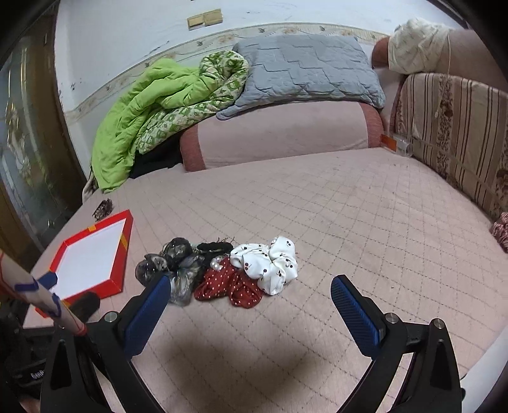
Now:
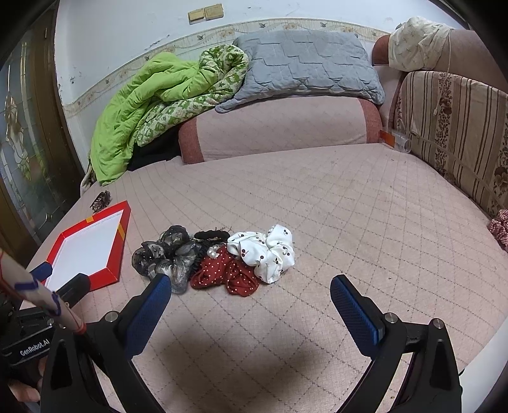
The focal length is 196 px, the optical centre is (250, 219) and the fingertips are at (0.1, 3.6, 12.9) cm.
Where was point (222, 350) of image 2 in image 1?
[226, 361]
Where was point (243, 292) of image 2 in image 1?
[246, 304]
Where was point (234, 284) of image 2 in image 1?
[237, 297]
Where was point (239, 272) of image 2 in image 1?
[242, 284]
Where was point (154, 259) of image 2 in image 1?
[158, 271]
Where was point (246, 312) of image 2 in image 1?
[250, 324]
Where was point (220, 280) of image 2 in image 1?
[223, 292]
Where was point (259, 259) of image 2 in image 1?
[262, 273]
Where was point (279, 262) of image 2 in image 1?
[282, 274]
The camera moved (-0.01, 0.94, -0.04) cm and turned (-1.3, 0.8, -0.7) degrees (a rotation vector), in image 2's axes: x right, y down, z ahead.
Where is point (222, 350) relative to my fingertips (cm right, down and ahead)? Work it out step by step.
In image 1: (226, 361)
Lens distortion: too large to triangulate
Depth ≈ 16.6 cm
Right of the camera ≈ -2.9 cm
Down from the camera ≈ 13.4 cm
Offset = (right, down, depth) - fingertips = (-2.9, 13.4, 16.6) - (0.1, 3.6, 12.9) = (-3.0, 9.8, 3.7) cm
Between the fingers? no
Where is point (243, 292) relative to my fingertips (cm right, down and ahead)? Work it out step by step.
In image 1: (246, 304)
Lens distortion: small
Corrected for the turn = (246, 304) rotated by (1.3, -0.8, 0.7) degrees = (242, 299)
Parallax in y = 299 - 292 = 7 px, too small to triangulate
Depth ≈ 21.3 cm
Right of the camera ≈ -0.8 cm
Down from the camera ≈ 8.4 cm
Offset = (right, down, depth) - fingertips = (-0.8, 8.4, 21.3) - (0.1, 3.6, 12.9) = (-0.9, 4.8, 8.4) cm
Between the fingers? no
